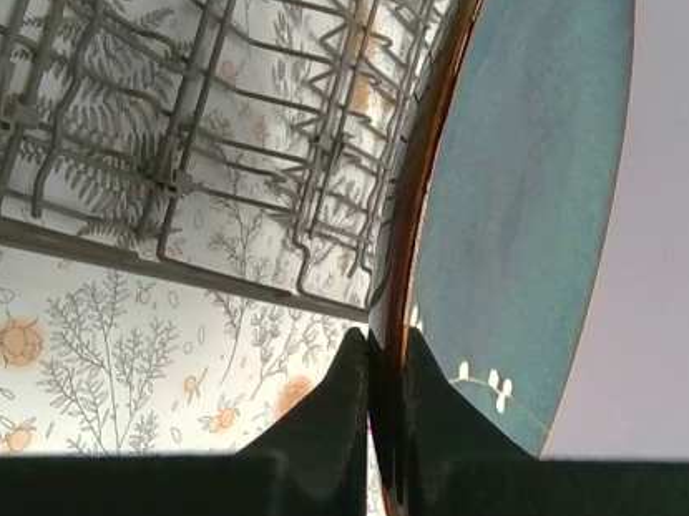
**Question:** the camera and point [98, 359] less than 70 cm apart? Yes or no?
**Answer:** yes

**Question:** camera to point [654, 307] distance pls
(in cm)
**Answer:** 54.5

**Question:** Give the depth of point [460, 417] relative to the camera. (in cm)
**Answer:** 9.1

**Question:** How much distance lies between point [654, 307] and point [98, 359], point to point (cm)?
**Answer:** 44.5

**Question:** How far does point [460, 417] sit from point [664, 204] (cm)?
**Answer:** 51.1

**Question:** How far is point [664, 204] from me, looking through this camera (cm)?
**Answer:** 53.0

